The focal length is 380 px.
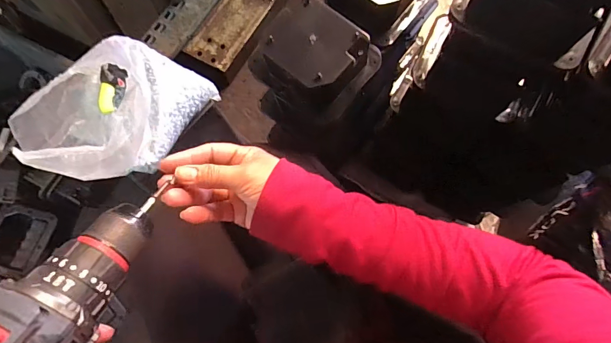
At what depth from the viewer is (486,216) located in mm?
856

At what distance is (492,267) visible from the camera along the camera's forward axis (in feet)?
1.035

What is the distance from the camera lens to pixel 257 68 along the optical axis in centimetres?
52.5

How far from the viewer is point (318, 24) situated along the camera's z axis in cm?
47.1

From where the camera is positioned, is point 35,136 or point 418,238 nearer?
point 418,238

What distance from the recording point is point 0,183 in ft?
2.656

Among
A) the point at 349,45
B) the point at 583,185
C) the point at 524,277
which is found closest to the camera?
the point at 524,277

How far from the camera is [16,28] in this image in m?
0.896

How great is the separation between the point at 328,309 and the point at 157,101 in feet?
1.437

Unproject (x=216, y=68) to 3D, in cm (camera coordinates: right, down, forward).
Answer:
(-22.3, -26.1, 96.3)

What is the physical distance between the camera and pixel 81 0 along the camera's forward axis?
2.572 ft

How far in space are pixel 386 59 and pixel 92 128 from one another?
527mm

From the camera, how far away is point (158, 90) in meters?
0.636

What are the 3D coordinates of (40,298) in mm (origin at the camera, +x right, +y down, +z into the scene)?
(-153, 73, 223)

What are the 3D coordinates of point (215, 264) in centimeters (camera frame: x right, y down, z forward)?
(-11.2, 11.7, 47.5)

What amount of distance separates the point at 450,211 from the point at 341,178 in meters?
0.261

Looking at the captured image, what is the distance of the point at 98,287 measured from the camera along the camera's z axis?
0.801ft

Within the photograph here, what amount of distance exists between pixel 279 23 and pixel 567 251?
641 mm

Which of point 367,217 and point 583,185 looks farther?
point 583,185

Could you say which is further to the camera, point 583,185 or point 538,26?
point 583,185

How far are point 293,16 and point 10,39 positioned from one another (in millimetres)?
751

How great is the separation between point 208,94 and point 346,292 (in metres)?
0.465

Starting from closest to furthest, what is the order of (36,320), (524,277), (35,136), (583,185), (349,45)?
(36,320) < (524,277) < (349,45) < (35,136) < (583,185)
